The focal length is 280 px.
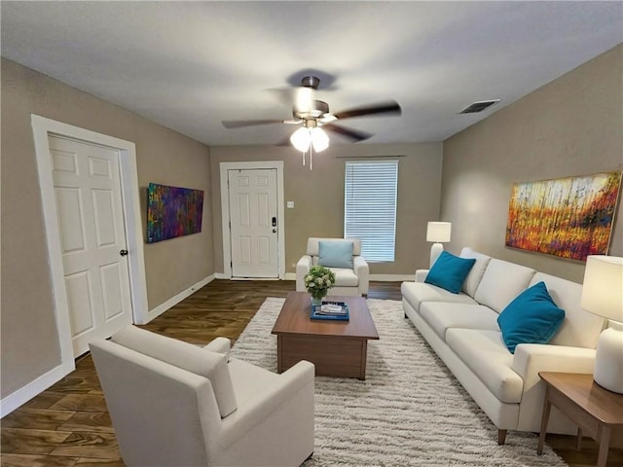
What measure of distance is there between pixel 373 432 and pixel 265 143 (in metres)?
4.22

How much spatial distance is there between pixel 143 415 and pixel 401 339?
2.43 metres

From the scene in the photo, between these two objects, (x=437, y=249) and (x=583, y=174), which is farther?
(x=437, y=249)

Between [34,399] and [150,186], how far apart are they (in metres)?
2.17

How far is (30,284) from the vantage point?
6.73ft

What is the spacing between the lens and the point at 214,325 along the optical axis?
3.25 meters

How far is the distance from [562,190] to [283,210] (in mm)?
3755

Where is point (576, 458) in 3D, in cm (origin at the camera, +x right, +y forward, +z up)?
(151, 157, -129)

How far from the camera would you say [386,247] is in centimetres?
500

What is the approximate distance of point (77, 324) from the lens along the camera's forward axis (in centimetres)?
259

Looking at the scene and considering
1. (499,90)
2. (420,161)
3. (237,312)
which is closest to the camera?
(499,90)

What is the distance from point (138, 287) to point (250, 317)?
1.37 metres

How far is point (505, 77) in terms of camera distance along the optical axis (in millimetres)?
2270

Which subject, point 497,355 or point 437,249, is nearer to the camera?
point 497,355

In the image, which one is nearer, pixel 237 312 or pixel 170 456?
pixel 170 456

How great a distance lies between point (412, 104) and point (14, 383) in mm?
4084

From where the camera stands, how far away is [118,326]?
122 inches

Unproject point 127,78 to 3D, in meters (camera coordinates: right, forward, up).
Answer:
(-1.50, 2.25, 1.26)

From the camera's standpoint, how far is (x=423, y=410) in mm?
1933

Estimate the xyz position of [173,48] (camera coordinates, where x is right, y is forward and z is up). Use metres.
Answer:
(-0.90, 1.81, 1.22)

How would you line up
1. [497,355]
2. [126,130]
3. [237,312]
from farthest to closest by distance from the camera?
[237,312] → [126,130] → [497,355]

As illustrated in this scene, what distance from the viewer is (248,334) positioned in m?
2.98

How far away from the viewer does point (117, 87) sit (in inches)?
95.2
